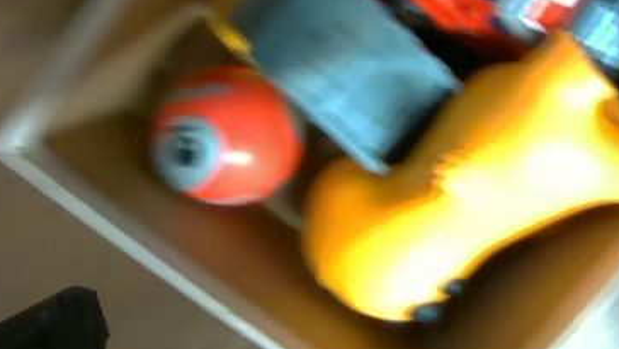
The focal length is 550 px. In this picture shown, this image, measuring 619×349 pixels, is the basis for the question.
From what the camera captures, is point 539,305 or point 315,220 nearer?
point 539,305

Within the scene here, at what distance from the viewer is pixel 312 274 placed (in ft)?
0.832

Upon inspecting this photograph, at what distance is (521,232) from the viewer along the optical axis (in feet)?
0.619

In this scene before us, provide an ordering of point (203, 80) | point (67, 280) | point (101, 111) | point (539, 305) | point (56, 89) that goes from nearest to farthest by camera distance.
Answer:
point (56, 89) < point (539, 305) < point (203, 80) < point (101, 111) < point (67, 280)

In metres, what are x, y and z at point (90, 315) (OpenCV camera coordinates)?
(-0.038, 0.024, 0.103)

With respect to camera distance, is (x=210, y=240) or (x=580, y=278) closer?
(x=580, y=278)

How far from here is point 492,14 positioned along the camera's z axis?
0.180 meters

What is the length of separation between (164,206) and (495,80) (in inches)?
5.14

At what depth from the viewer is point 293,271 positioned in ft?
0.809

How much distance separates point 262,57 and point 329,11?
0.028 metres

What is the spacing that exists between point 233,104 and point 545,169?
0.117 metres

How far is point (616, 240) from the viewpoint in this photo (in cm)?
18.3

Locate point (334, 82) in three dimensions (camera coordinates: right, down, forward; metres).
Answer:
(0.009, -0.033, 0.196)

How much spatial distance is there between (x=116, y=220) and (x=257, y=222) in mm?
87

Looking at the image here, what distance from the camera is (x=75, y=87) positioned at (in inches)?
7.50

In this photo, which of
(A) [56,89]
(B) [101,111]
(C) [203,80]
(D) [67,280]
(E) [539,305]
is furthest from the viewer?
(D) [67,280]

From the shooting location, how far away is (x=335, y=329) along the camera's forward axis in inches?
8.91

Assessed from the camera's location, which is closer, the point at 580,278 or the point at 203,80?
the point at 580,278

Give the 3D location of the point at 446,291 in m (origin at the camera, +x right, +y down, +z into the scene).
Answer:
(0.053, 0.045, 0.213)

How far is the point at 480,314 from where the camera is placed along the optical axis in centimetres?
23.3

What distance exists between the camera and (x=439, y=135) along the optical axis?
193 mm

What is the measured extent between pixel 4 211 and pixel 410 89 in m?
0.220
